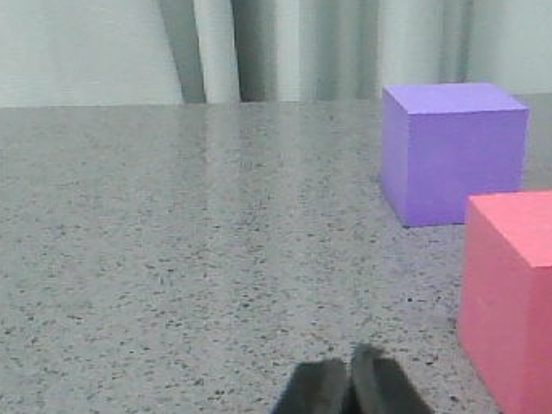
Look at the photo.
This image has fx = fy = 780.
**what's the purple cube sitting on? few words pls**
on the speckled tabletop

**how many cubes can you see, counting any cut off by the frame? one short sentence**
There are two cubes in view.

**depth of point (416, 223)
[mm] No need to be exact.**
Point (416, 223) appears at a camera distance of 398 millimetres.

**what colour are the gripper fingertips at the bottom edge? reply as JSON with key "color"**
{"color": "black"}

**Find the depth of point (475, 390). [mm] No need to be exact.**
The camera sees point (475, 390) at a depth of 264 millimetres.

